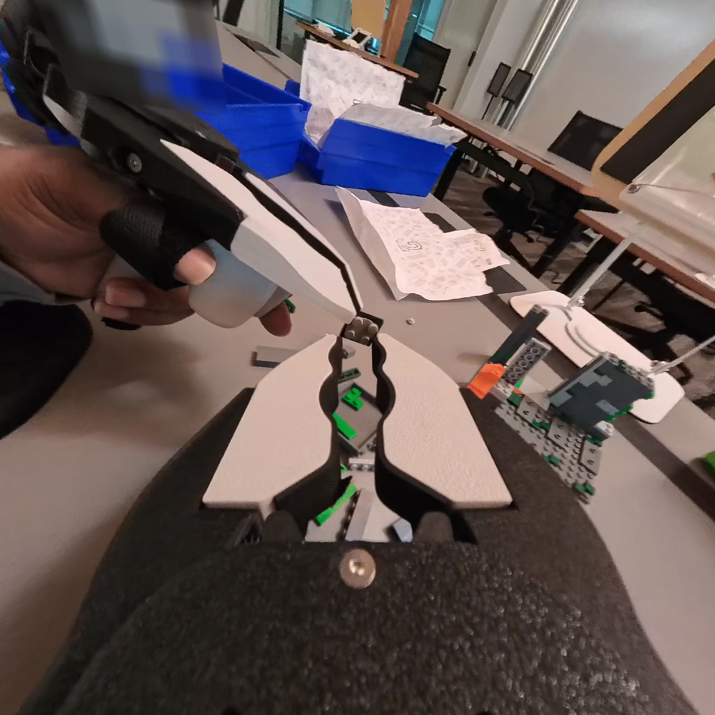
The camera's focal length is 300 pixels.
**How far is point <453, 481> to the paper bag at <421, 251>?
(A) 442 mm
(B) 627 mm
(C) 891 mm**
(A)

**Is the paper bag at <421, 251> more remote from the camera than point <680, 645>?
(A) No
(B) Yes**
(B)

**Say the depth of point <233, 302>.
(A) 324 mm
(B) 505 mm
(C) 133 mm
(D) 208 mm**
(C)

**Between point <674, 526> and point <268, 115>, what's closest to the camera?
(A) point <268, 115>
(B) point <674, 526>**
(B)

**Tell me the distance between point <233, 302> and point <674, 526>.
(A) 1137 mm
(B) 661 mm
(C) 384 mm**
(C)

**How far away does point <612, 240> sit from the point where this was shot?
(A) 1328 mm
(B) 2285 mm
(C) 3932 mm
(D) 6768 mm**
(A)

